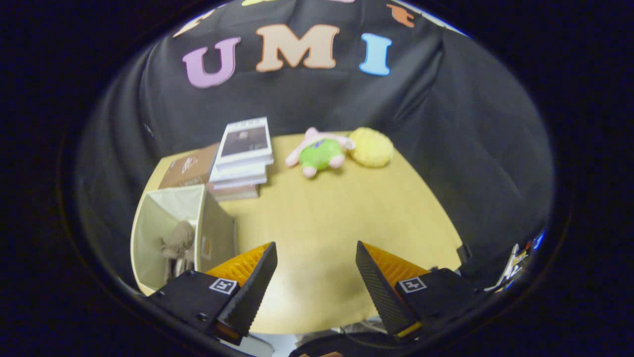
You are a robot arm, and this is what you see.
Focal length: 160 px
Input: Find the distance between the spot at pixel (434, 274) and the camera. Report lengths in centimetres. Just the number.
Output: 6.5
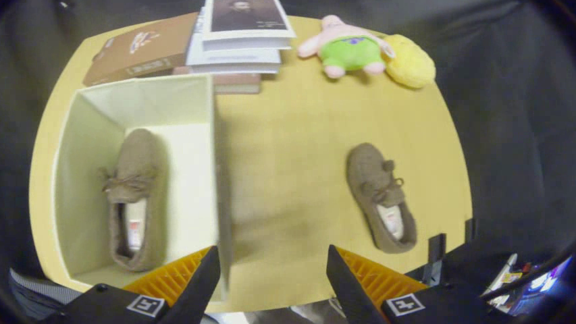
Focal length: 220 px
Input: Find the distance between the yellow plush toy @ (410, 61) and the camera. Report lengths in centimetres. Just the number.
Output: 44.5
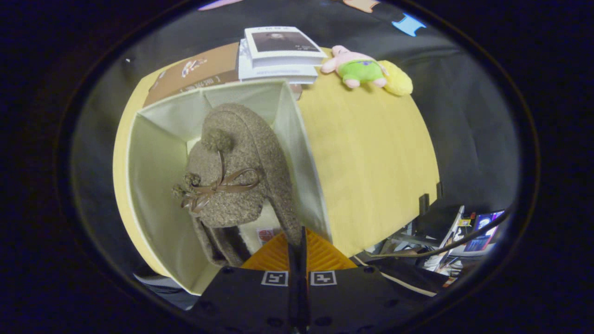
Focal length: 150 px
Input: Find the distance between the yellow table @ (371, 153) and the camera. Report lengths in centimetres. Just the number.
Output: 36.3
